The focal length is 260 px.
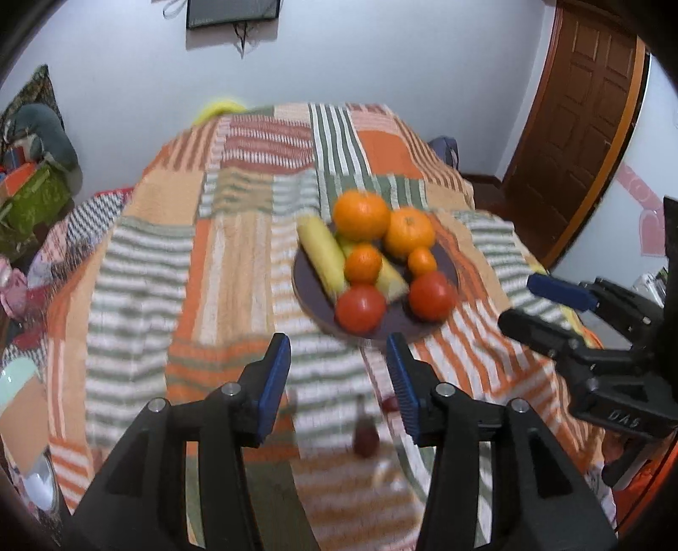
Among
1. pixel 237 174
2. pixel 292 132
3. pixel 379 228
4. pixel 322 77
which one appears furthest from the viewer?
pixel 322 77

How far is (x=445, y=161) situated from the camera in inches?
52.57

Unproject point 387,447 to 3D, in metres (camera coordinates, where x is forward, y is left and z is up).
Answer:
(0.175, -0.038, -0.140)

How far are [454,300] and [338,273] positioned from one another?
0.395 feet

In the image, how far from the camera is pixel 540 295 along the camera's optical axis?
15.3 centimetres

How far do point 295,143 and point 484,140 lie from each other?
1.839 meters

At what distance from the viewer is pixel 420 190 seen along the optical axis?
47.8 cm

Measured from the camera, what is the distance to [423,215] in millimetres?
302

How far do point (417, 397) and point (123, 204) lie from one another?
0.823 meters

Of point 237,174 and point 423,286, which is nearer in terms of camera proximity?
point 423,286

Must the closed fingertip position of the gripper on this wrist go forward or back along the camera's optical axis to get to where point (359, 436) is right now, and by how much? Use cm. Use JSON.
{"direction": "forward", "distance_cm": 4.9}

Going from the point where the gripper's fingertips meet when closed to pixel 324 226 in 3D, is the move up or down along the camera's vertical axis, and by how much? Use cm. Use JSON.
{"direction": "up", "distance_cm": 8.8}

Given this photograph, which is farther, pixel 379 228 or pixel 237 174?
pixel 237 174

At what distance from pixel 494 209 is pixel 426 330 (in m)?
1.908

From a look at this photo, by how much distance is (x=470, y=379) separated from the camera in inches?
8.40

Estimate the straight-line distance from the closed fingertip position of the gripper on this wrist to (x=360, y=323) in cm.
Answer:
10.0

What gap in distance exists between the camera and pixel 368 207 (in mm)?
271

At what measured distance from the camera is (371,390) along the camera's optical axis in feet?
0.689

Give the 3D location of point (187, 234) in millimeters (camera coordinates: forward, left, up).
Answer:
(314, 211, 54)

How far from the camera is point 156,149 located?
96.0 cm

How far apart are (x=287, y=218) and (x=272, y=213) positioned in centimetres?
2.6

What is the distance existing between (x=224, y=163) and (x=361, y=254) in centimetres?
30.8

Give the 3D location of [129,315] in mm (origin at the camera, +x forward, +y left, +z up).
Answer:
(216, 233, -46)

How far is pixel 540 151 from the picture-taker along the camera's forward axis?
4.623 feet

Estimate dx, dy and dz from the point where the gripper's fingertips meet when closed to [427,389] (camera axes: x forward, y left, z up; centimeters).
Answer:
(-5.4, -2.9, -0.3)

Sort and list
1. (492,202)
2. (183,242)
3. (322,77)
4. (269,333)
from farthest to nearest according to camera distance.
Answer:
(492,202), (322,77), (183,242), (269,333)
